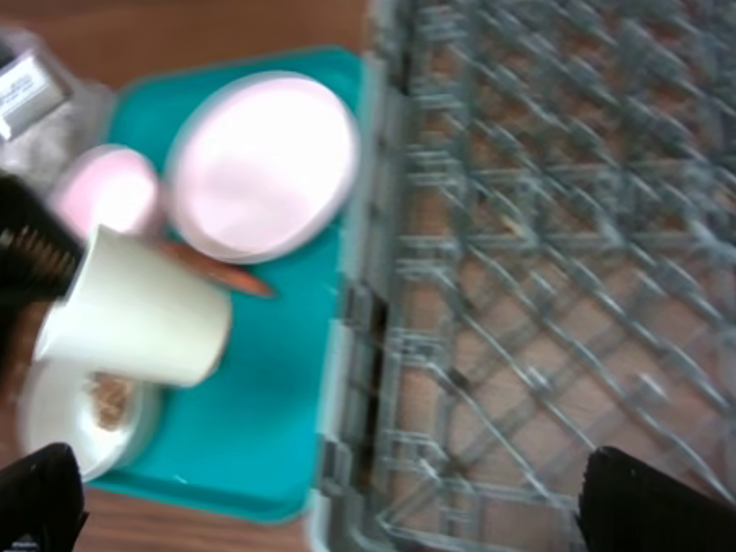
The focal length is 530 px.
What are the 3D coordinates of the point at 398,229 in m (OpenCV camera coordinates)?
(0.022, -0.034, 0.388)

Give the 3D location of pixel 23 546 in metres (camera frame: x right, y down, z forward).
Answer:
(-0.052, 0.041, 0.076)

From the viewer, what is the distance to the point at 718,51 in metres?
0.381

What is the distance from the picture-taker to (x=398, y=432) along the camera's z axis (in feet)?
1.208

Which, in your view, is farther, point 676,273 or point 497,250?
point 497,250

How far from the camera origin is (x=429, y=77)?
0.446 m

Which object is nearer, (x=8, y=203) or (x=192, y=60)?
(x=8, y=203)

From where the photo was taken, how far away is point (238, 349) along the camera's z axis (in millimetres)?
438

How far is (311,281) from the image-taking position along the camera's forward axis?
43.7 cm

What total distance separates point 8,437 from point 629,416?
1.780 feet

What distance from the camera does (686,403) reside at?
329 mm

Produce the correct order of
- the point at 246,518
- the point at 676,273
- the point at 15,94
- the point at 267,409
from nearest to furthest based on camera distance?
the point at 15,94, the point at 676,273, the point at 246,518, the point at 267,409

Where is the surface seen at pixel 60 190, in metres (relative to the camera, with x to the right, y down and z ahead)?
(-0.342, -0.095, 0.562)

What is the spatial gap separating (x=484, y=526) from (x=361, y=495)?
0.082 meters

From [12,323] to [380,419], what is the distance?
419 millimetres

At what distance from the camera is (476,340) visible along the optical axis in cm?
37.9

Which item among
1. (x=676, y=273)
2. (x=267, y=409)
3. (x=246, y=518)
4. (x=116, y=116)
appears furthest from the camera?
(x=116, y=116)

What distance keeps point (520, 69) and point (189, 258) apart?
316mm

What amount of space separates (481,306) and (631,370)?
0.333 feet

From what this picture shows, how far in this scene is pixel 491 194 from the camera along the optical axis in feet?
1.314

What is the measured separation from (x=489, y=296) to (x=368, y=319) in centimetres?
10.0

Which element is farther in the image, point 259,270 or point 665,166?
point 259,270

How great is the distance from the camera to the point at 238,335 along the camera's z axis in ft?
1.453
